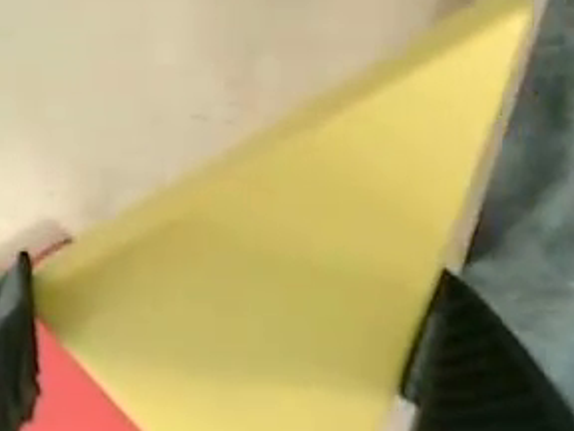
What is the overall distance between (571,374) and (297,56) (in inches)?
2.91

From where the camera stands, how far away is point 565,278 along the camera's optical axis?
160mm

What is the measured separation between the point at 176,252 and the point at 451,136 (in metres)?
0.037

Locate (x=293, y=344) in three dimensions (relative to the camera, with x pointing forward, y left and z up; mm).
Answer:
(124, -1, -17)

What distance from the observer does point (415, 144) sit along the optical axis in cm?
11.2

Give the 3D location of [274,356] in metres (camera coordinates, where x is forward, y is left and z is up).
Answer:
(0.125, 0.002, -0.019)

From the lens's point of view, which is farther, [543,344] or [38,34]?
[543,344]

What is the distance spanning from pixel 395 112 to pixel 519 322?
0.220 feet

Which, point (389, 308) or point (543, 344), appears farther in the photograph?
point (543, 344)

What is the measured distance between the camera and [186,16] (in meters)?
0.142

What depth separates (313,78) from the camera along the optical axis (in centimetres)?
14.5

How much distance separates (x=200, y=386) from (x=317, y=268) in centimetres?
2.5

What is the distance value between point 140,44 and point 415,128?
2.15 inches

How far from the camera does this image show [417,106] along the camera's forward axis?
4.32 inches

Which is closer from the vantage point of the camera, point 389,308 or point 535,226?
point 389,308

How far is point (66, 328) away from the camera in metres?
0.123

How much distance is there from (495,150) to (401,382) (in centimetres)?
4.2

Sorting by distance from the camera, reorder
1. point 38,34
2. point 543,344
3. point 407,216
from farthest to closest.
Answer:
1. point 543,344
2. point 38,34
3. point 407,216

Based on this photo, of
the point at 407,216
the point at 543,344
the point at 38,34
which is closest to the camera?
the point at 407,216

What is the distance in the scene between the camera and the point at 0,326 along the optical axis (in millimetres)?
103

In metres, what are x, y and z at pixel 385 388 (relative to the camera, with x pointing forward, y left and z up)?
(0.127, -0.013, -0.023)

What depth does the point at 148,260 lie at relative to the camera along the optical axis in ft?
0.390

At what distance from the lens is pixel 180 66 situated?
0.146m
